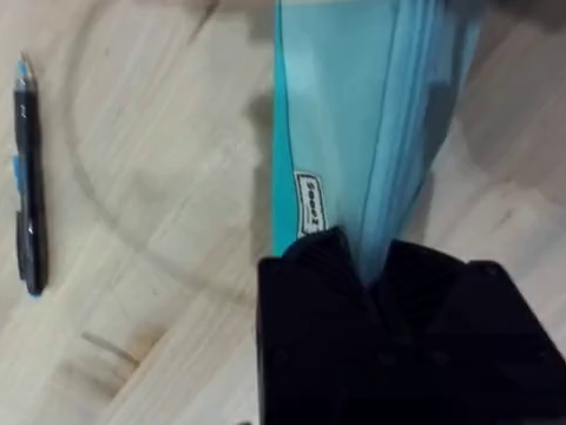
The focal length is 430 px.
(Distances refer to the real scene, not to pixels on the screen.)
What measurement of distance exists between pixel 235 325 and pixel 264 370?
0.172 meters

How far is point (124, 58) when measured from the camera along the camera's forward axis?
236 millimetres

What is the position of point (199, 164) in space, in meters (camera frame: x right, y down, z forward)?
(-0.050, -0.029, 0.256)

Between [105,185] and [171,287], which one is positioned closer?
[105,185]

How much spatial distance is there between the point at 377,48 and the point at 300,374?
115 mm

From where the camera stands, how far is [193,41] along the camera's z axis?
9.27 inches

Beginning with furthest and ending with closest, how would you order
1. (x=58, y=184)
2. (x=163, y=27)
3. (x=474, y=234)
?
(x=474, y=234) → (x=58, y=184) → (x=163, y=27)

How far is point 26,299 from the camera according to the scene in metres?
0.278

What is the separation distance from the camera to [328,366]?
0.122 meters

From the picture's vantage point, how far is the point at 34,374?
29.5 cm

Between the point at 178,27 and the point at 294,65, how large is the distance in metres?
0.080

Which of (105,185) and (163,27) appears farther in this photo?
(105,185)

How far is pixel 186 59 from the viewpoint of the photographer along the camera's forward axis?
23.8cm

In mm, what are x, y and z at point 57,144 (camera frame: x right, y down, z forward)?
(-135, -41, 248)

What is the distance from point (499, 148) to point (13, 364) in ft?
1.152

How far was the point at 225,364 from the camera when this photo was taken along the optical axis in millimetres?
298

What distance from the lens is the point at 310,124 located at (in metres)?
0.192

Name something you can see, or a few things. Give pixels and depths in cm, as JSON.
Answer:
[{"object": "pen", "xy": [27, 188], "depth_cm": 24.8}]
